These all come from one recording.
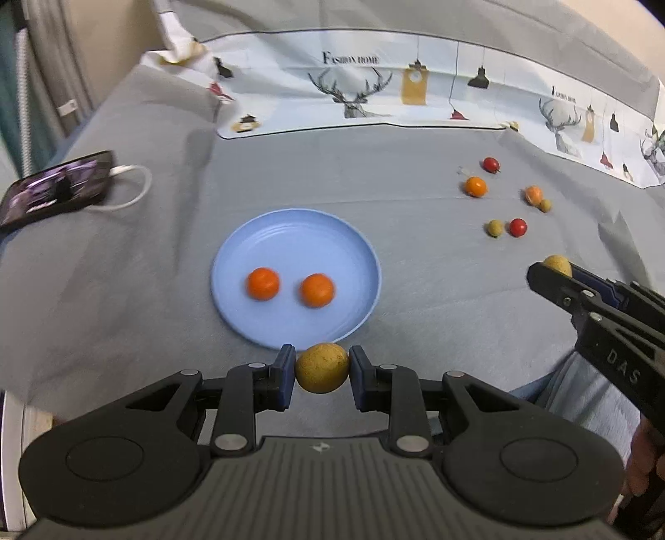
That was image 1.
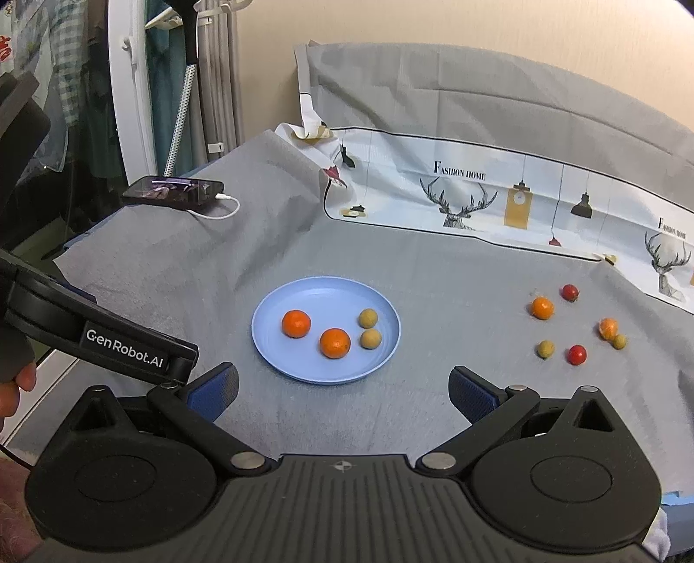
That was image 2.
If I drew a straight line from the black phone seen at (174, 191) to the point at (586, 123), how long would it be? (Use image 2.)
Approx. 845 millimeters.
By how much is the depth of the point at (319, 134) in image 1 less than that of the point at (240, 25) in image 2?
258 millimeters.
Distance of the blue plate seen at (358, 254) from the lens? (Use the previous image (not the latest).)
Approx. 391 millimeters.
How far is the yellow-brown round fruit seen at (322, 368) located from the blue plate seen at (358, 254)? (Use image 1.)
Approx. 275 millimeters.
